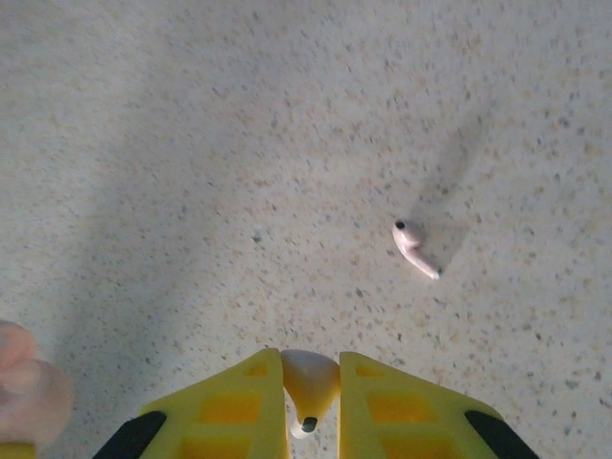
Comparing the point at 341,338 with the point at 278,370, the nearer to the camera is the point at 278,370.
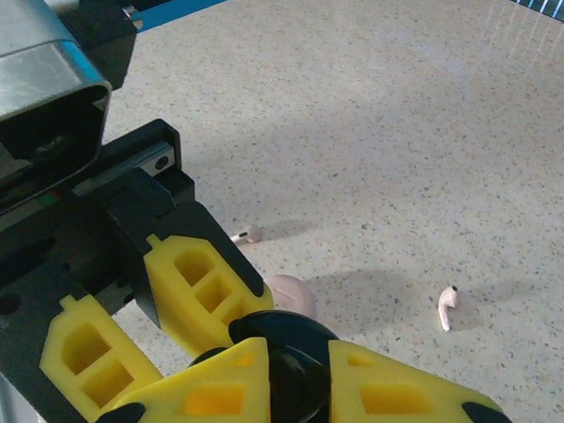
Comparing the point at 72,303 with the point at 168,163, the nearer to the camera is the point at 72,303.
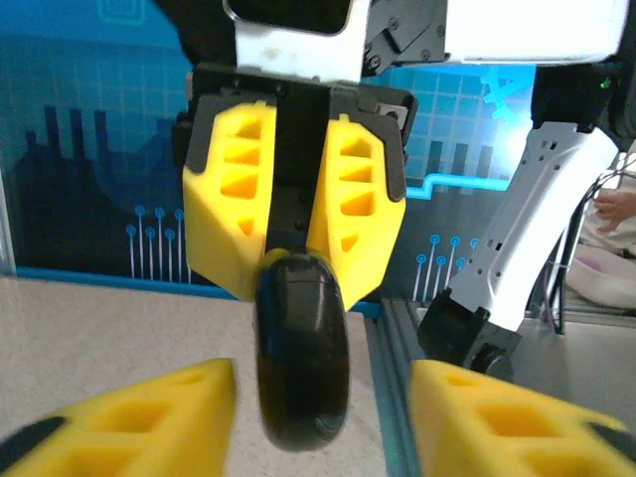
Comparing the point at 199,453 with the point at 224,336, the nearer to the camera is the point at 199,453.
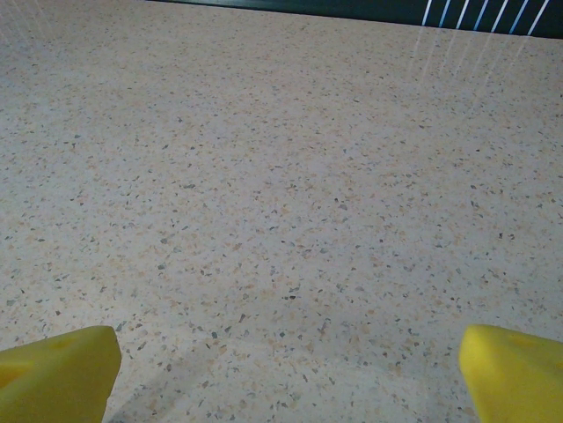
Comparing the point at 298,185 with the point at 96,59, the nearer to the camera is the point at 298,185.
